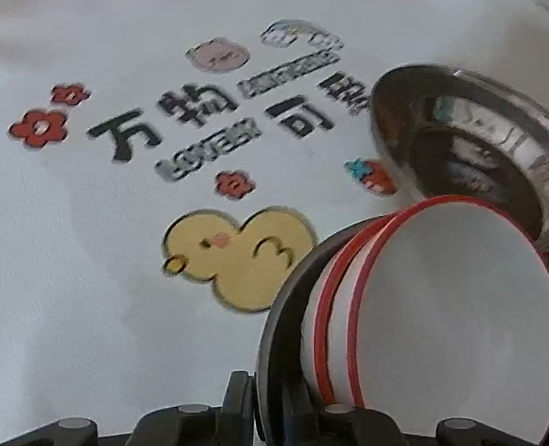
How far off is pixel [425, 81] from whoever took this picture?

0.325 meters.

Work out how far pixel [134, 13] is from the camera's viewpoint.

0.359 meters.

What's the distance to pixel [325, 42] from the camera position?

0.385 meters.

